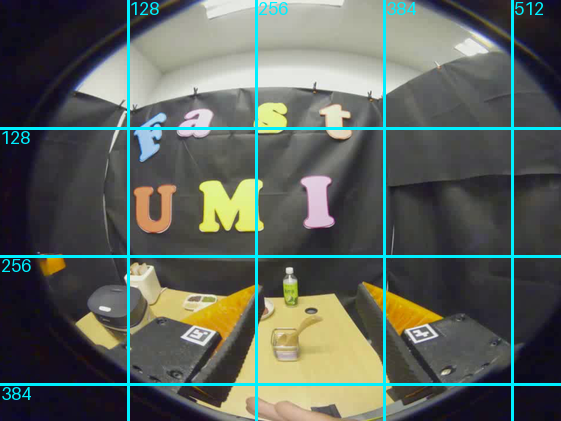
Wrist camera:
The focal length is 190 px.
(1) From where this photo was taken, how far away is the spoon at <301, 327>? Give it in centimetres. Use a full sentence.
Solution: The z-distance from the camera to the spoon at <301, 327> is 41.1 cm.
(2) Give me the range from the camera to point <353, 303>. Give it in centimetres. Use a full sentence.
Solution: Measured from the camera, point <353, 303> is 98.4 cm away.
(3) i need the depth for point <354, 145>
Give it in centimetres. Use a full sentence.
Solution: The range from the camera to point <354, 145> is 98.3 cm.
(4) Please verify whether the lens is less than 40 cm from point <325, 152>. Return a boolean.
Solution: false
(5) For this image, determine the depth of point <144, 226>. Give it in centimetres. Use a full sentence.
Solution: The z-distance from the camera to point <144, 226> is 92.1 cm.
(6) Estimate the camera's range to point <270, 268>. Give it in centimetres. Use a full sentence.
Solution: In this image, the depth of point <270, 268> is roughly 98.6 cm.
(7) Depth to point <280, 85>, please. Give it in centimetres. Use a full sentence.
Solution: Looking through the camera, point <280, 85> is about 104.2 cm away.
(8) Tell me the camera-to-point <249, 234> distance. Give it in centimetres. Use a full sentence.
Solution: Relative to the camera, point <249, 234> sits at a depth of 99.5 cm.
